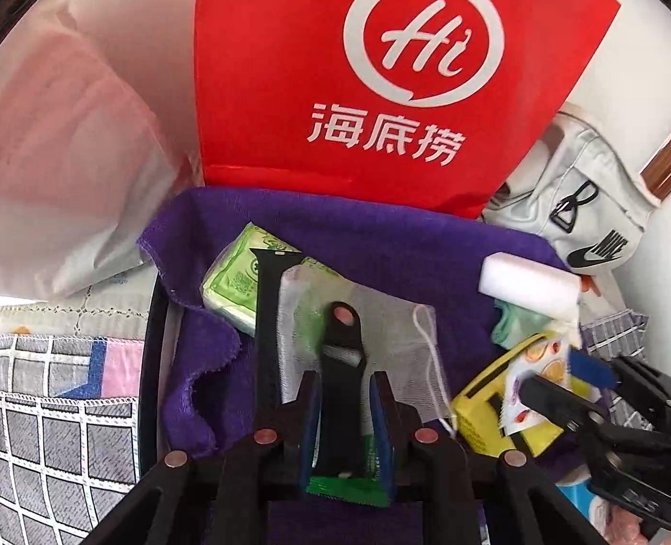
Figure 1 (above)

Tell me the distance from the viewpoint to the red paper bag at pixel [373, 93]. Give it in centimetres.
13.7

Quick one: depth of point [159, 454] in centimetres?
9.9

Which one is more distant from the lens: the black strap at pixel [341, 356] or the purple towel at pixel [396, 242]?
purple towel

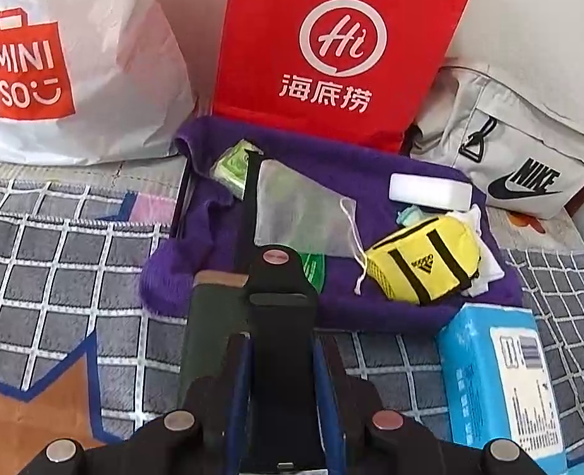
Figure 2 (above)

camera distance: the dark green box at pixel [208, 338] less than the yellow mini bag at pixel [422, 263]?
yes

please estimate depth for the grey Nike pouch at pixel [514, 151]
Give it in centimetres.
43.5

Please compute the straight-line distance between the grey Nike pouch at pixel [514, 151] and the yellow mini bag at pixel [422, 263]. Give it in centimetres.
22.9

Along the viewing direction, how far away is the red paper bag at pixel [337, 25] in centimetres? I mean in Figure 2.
32.7

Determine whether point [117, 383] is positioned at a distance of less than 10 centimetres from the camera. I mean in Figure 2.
no

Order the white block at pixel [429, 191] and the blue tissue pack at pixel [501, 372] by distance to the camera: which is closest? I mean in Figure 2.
blue tissue pack

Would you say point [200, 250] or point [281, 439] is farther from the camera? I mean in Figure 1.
point [200, 250]

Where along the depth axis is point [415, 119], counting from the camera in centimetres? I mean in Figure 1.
15.2

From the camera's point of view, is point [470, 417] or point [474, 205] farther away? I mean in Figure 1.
point [474, 205]

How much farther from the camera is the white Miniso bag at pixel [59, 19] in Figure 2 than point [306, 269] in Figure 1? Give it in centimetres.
4.8

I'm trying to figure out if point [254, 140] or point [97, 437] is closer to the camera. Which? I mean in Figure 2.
point [97, 437]

